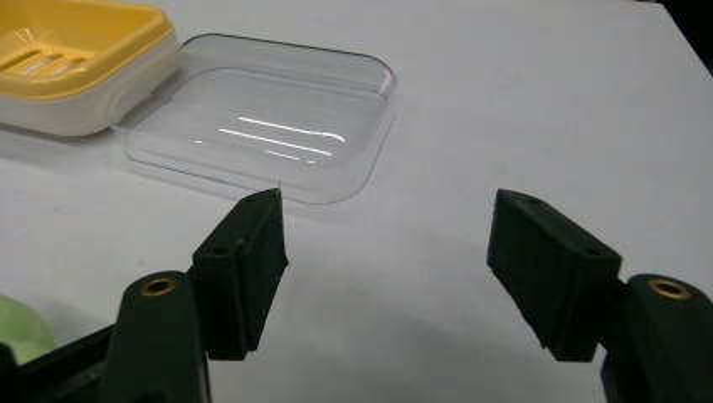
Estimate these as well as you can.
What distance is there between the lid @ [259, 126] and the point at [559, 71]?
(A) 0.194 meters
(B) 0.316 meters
A
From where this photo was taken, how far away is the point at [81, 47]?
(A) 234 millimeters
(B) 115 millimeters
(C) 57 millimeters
A
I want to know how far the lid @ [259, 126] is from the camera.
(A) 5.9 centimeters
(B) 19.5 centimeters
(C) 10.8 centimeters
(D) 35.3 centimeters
B
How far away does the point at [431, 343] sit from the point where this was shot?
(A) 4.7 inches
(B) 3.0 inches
A
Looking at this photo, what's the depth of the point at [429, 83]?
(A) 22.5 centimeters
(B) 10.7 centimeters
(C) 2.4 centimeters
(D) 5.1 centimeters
A
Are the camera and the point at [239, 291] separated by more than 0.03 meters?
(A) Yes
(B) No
A
